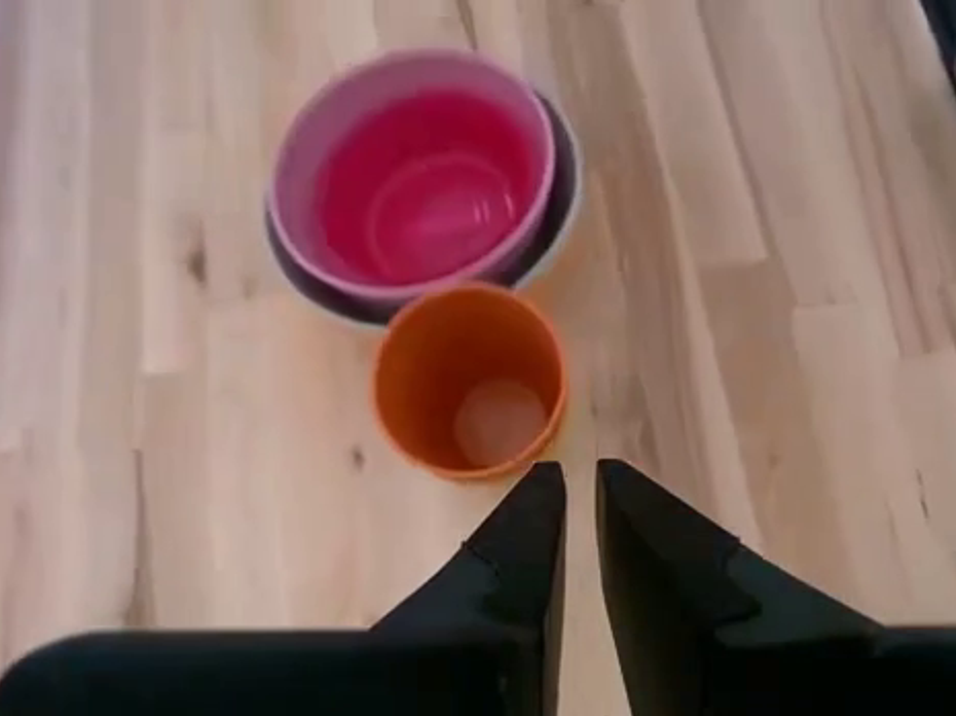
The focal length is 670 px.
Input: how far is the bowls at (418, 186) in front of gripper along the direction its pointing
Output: 32.3 centimeters more.
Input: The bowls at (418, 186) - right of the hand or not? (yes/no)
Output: no
